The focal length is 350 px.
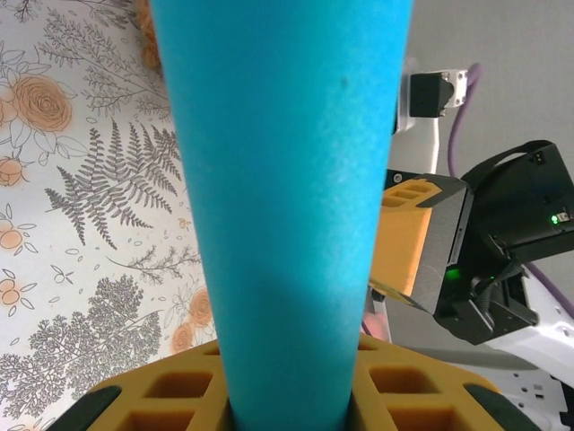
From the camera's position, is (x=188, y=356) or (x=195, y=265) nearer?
(x=188, y=356)

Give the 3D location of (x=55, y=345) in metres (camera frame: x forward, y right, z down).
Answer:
(0.246, -0.160, 0.091)

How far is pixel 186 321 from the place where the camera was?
35.9 cm

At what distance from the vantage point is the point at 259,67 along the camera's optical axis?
37 mm

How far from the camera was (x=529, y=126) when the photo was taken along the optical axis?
573 mm

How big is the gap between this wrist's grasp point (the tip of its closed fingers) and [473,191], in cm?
19.8

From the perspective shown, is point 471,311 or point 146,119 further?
point 146,119

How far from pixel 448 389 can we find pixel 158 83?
1.201 feet

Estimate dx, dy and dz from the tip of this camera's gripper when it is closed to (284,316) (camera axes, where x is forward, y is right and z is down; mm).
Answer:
(-44, -2, -21)

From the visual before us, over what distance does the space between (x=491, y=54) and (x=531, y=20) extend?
0.063m

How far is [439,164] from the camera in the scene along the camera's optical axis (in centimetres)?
64.2

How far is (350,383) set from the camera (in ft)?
0.202

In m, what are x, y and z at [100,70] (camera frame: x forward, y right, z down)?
(0.295, -0.153, -0.122)

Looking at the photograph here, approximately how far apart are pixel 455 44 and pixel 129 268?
60.5cm

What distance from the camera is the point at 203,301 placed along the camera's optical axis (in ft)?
1.257

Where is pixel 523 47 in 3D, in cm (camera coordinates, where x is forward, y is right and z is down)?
(54.7, 37.6, -26.3)

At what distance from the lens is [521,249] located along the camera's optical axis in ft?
0.760

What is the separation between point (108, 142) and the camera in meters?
0.297

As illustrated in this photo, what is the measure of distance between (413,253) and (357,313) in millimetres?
83

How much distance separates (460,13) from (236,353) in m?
0.689

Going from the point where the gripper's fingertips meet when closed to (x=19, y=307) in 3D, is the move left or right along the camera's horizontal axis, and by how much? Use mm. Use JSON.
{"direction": "left", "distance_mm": 174}

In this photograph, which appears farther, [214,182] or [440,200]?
[440,200]

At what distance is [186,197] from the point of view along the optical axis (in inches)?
14.68

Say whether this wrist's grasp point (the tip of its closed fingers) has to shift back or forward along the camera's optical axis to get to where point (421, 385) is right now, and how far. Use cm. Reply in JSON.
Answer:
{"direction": "back", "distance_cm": 2.5}

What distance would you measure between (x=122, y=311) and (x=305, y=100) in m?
0.305

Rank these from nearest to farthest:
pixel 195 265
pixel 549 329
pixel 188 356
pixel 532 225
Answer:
pixel 188 356 < pixel 532 225 < pixel 549 329 < pixel 195 265

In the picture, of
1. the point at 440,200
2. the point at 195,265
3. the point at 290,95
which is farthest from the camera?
the point at 195,265
